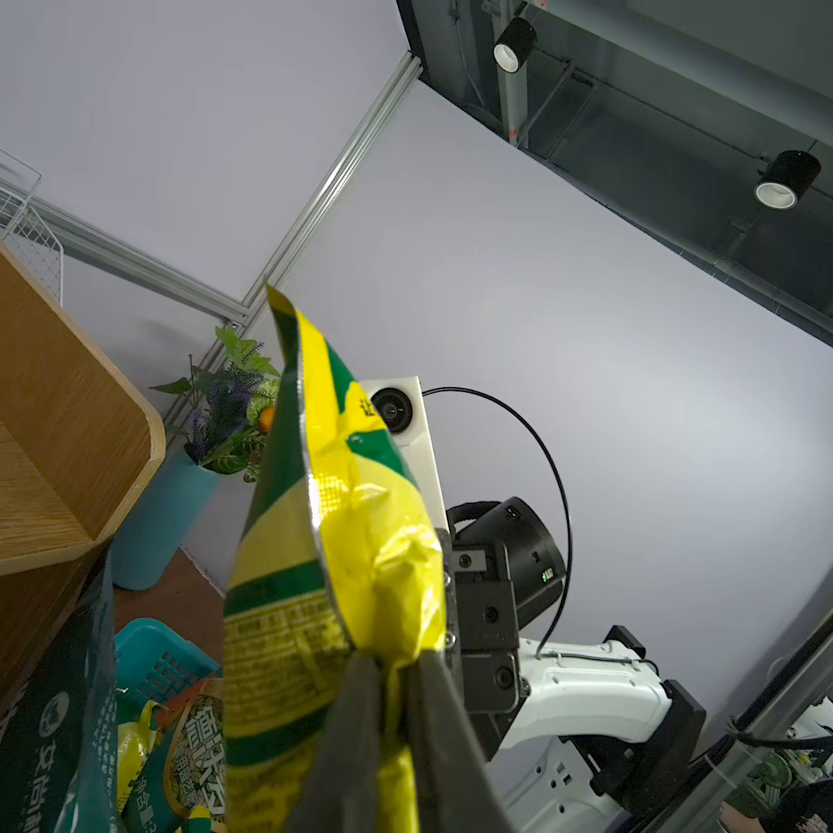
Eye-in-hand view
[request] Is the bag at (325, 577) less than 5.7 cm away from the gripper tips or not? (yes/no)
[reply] yes
